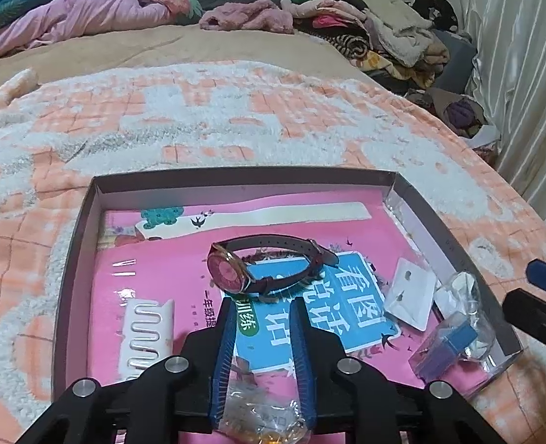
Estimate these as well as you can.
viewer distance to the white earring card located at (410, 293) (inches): 8.7
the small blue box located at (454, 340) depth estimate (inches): 6.1
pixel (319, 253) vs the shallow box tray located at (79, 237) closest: shallow box tray located at (79, 237)
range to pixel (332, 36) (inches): 52.3
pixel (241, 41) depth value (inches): 35.4
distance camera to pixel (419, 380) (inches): 6.9
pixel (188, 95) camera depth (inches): 18.2
